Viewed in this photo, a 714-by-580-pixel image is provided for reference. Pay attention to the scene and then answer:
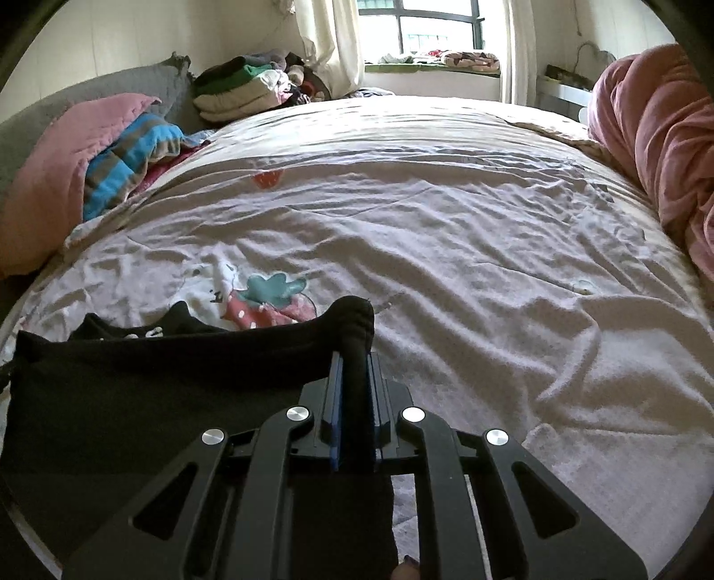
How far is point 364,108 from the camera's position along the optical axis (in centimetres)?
85.5

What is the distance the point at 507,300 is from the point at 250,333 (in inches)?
6.50

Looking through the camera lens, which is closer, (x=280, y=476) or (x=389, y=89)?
(x=280, y=476)

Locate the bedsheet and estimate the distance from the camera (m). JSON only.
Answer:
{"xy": [446, 232], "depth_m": 0.228}

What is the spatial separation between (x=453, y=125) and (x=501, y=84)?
84.04 inches

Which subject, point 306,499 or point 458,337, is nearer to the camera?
point 306,499

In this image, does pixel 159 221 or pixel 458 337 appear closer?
pixel 458 337

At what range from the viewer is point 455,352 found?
15.0cm

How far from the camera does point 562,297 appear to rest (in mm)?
157

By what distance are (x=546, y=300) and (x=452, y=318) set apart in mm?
73

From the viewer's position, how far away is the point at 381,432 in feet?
0.224

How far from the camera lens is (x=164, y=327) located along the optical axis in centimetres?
18.3

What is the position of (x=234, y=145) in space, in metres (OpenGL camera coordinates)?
(-0.366, 0.451, -0.689)

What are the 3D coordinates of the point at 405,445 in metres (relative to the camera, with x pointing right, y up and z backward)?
(0.014, -0.041, -0.065)

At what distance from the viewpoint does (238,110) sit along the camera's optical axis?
47.50 inches

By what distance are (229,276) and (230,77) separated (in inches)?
61.92

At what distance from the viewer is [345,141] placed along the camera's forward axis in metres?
0.506

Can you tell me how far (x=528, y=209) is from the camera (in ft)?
0.809
